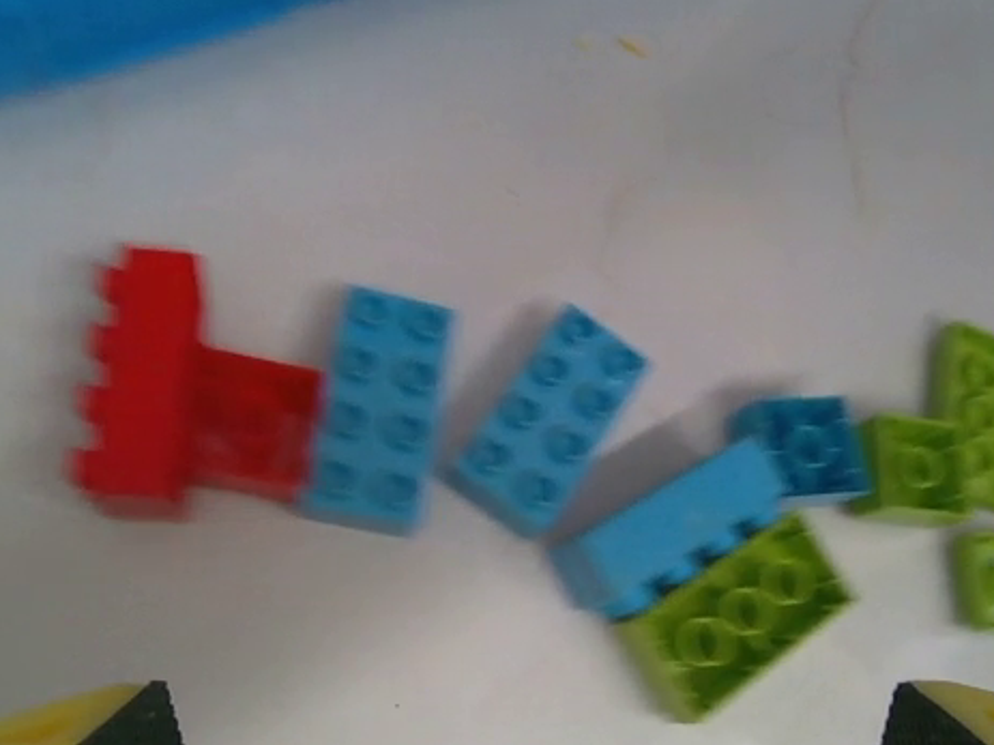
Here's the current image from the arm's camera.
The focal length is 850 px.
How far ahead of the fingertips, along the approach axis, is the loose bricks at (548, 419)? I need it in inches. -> 5.7 in
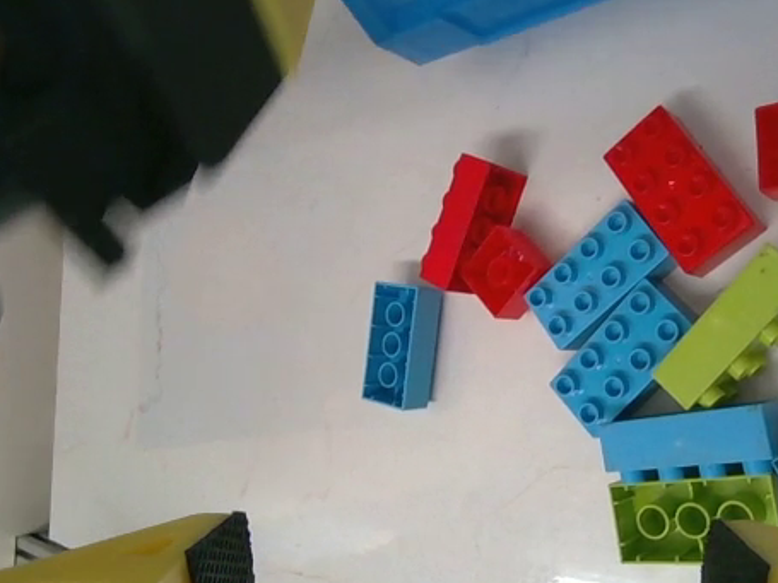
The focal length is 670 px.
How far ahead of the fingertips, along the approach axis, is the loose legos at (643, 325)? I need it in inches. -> 6.7 in
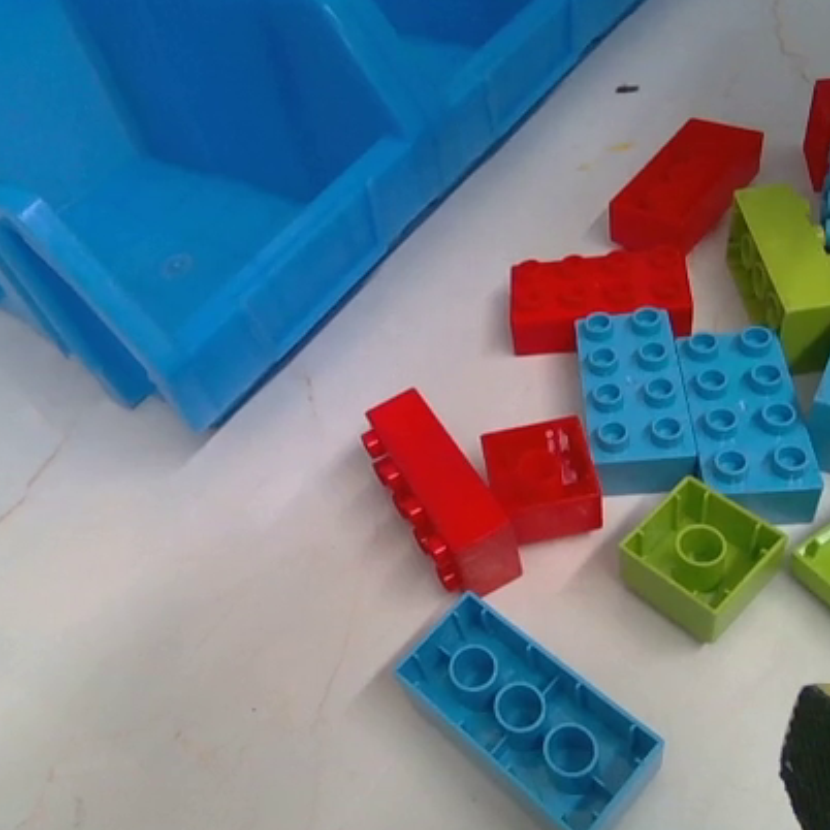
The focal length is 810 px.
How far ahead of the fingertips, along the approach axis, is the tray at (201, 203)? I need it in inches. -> 14.3 in
